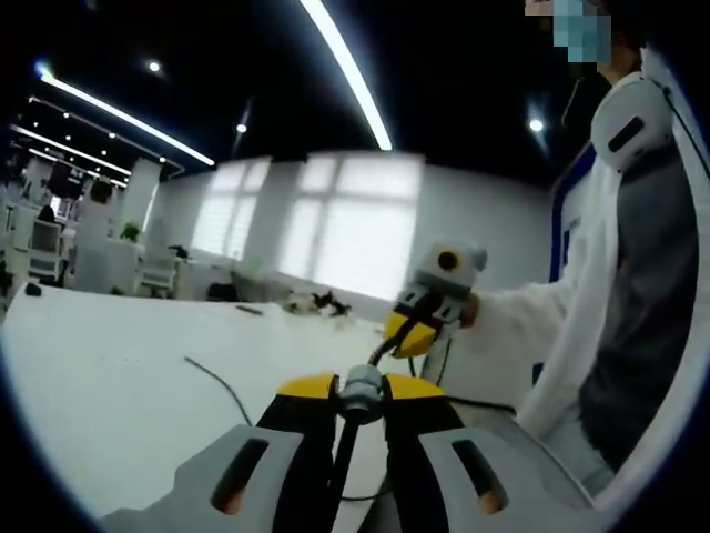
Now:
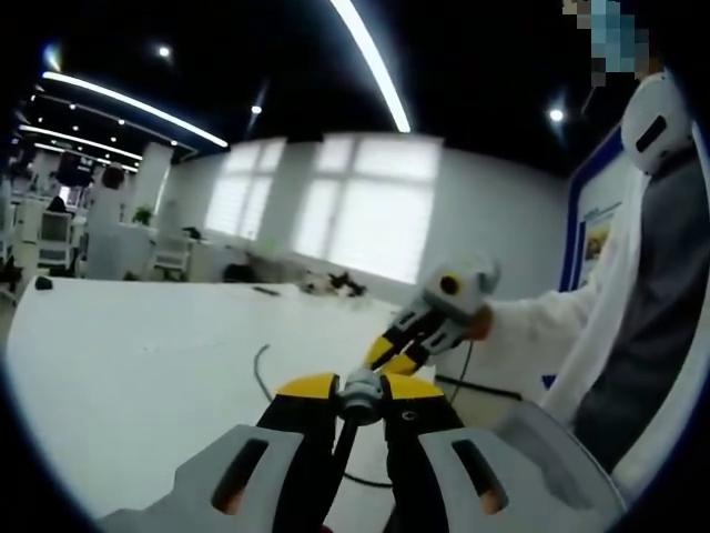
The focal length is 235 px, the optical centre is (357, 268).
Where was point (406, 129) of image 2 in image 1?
[387, 147]
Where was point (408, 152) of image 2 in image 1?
[390, 170]
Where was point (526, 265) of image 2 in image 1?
[511, 277]
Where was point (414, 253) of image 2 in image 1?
[397, 271]
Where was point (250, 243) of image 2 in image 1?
[235, 263]
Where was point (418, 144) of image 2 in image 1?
[400, 162]
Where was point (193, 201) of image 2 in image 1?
[180, 220]
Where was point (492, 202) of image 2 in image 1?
[474, 216]
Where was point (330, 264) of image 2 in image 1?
[313, 284]
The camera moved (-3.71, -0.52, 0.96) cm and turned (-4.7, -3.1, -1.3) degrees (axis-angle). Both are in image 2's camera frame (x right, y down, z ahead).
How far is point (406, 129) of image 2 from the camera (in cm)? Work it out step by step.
Match in image 1: (387, 147)
Lens distortion: too large to triangulate
Depth: about 215.8 cm
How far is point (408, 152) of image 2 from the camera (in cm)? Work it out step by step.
Match in image 1: (390, 170)
Lens distortion: too large to triangulate
Depth: about 238.9 cm
